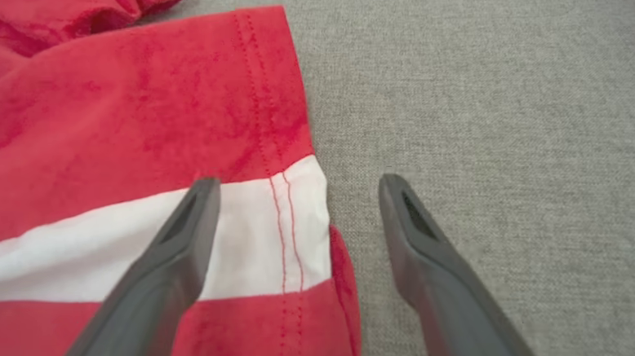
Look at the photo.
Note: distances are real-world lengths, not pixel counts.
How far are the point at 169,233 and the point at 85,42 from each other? 8.3 cm.
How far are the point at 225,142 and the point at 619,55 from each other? 16.6 cm.
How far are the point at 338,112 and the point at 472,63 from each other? 6.3 cm.
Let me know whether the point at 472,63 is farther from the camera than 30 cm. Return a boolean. False
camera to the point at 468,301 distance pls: 7.1 cm.
